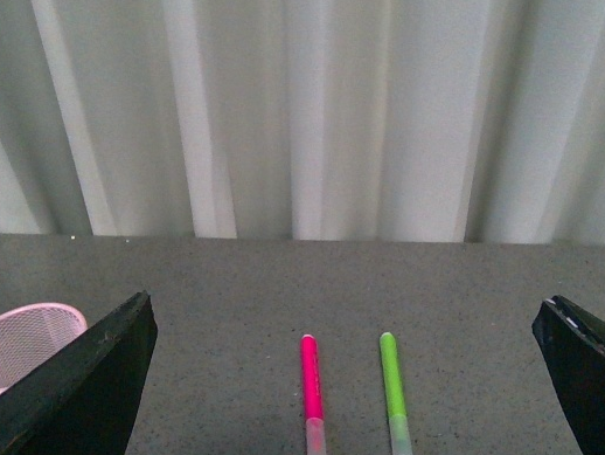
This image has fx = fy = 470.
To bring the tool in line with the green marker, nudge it right.
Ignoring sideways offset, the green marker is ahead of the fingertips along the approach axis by 24 cm.
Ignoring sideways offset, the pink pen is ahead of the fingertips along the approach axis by 25 cm.
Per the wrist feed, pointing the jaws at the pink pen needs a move down.
